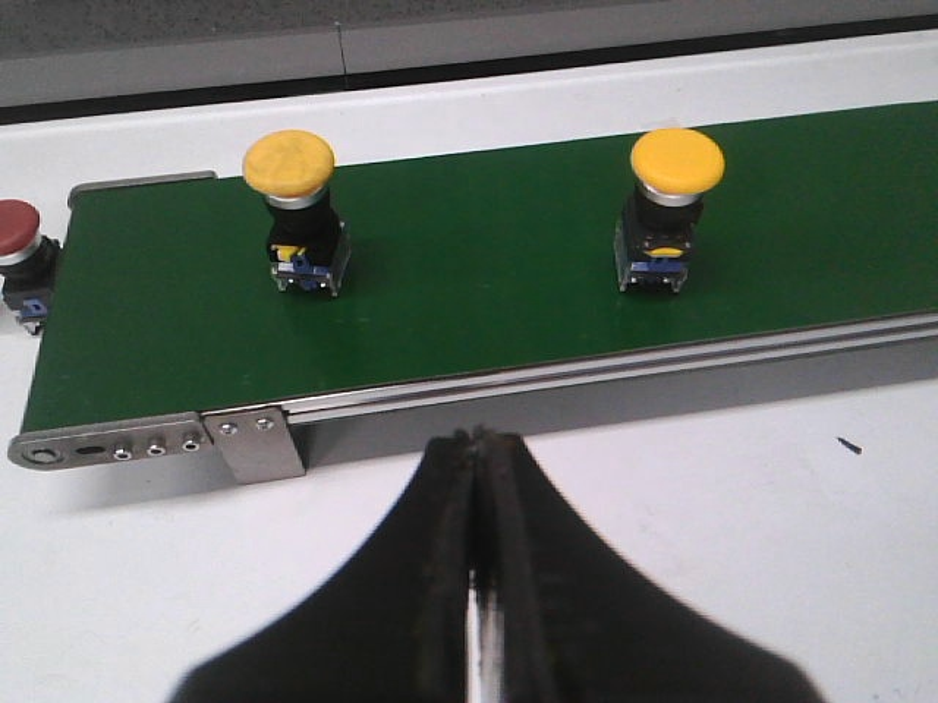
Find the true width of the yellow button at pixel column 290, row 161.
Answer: 3.6 cm
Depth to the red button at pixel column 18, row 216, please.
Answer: 37.5 cm
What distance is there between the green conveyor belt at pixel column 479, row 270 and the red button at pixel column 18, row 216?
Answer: 24.1 cm
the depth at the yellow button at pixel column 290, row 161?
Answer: 30.0 cm
